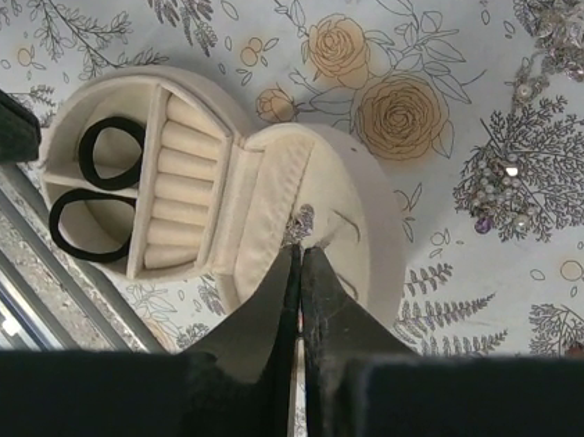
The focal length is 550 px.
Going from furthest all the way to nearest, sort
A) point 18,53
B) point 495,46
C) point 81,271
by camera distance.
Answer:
point 81,271 > point 18,53 > point 495,46

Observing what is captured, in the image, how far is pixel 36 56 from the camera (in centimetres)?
28.7

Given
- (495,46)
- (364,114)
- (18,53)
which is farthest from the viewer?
(18,53)

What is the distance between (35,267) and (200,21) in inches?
7.01

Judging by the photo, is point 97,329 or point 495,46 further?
point 97,329

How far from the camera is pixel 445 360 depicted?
0.03m

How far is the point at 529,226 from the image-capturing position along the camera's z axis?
0.23 m

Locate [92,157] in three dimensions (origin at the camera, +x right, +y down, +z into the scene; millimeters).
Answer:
(-91, -28, 247)

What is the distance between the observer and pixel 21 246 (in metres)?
0.33

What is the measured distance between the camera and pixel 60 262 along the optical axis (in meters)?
0.32

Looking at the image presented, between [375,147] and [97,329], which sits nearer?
[375,147]

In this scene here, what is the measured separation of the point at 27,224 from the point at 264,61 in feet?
0.58

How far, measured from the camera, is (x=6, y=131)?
181 millimetres

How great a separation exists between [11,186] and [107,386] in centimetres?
32.1

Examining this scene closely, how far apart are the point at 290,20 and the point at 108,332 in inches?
8.03

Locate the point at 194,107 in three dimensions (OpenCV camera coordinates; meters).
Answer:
(-0.041, -0.047, 0.227)

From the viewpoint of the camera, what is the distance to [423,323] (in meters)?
0.26

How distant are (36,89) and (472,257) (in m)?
0.24

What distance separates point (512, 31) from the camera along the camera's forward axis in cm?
21.3

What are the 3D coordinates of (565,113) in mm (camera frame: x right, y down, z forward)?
(111, -43, 215)

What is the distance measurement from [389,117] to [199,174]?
8.8cm

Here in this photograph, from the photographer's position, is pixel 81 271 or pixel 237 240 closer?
pixel 237 240

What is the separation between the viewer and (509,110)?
0.725 ft
